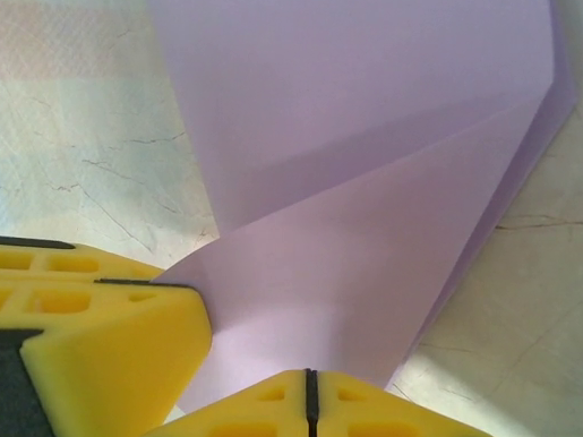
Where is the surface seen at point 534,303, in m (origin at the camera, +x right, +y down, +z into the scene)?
(0.043, 0.015, 0.077)

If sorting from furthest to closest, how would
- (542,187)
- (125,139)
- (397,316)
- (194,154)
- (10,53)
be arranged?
(10,53) > (125,139) > (194,154) > (397,316) > (542,187)

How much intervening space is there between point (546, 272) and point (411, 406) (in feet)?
0.11

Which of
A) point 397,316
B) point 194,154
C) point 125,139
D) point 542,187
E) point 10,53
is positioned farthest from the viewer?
point 10,53

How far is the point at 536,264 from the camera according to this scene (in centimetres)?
7.5

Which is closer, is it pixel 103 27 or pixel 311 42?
pixel 311 42

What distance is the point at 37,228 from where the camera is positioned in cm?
26.4

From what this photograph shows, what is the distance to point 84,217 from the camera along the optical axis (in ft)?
0.69

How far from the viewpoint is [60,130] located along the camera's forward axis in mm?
201

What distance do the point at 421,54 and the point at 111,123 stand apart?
0.12 meters

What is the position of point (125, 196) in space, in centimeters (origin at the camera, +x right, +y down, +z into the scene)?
(-6.5, -0.9, 17.5)

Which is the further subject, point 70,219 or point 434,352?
point 70,219

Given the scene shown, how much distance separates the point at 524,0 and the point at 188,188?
0.346 ft

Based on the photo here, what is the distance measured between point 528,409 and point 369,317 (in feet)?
0.12

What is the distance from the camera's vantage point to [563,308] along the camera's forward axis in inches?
2.92

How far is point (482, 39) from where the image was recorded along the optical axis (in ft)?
0.23

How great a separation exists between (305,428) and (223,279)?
43 millimetres

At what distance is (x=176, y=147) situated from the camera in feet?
0.47

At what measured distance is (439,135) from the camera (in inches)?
3.15

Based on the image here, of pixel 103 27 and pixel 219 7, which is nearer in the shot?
pixel 219 7

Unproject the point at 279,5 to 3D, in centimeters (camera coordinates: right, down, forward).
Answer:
(-0.3, -4.7, 9.9)

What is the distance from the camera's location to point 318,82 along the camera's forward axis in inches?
3.81

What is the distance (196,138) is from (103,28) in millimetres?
57
